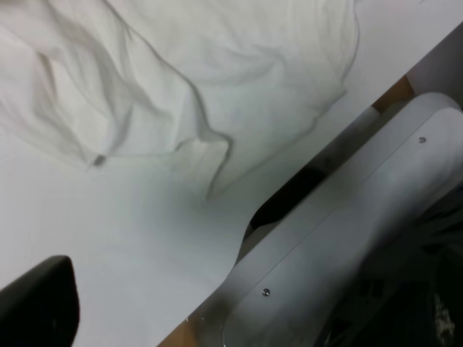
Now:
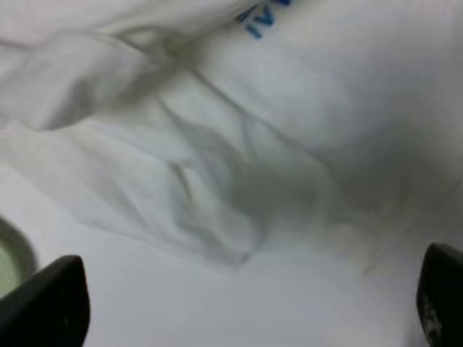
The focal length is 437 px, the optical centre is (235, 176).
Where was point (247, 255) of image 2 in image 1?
[105, 160]
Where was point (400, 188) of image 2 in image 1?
[259, 132]
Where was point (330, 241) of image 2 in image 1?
[189, 167]
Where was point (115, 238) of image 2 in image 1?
out of view
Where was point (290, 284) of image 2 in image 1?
[144, 196]
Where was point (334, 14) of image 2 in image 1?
out of view
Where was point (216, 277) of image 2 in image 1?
[70, 174]
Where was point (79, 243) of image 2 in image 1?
out of view
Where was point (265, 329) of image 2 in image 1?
[112, 233]
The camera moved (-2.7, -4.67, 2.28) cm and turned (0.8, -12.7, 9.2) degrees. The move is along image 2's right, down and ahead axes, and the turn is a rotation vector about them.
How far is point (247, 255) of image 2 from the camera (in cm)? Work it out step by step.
Same point in image 1: (105, 160)
Lens distortion: small
With the camera's turn undone = (105, 160) rotated by (-0.8, 12.7, -9.2) degrees = (205, 179)
Disparity in y = 179 − 255 = -76 px
Pixels from centre = 179 − 176 = 3 px
Depth = (focal length × move down − pixels from centre × move ahead) ÷ disparity = (437 × (-4.67) − 3 × 2.28) ÷ (-76) = (-2040.79 − 6.84) ÷ (-76) = -2047.63 ÷ (-76) = 26.9 cm
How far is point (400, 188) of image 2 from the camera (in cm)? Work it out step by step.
Same point in image 1: (259, 132)
Lens distortion: small
With the camera's turn undone = (259, 132) rotated by (-0.8, 12.7, -9.2) degrees = (351, 125)
Disparity in y = 125 − 188 = -63 px
Pixels from centre = 125 − 176 = -51 px
Depth = (focal length × move down − pixels from centre × move ahead) ÷ disparity = (437 × (-4.67) − (-51) × 2.28) ÷ (-63) = (-2040.79 − (-116.28)) ÷ (-63) = -1924.51 ÷ (-63) = 30.5 cm
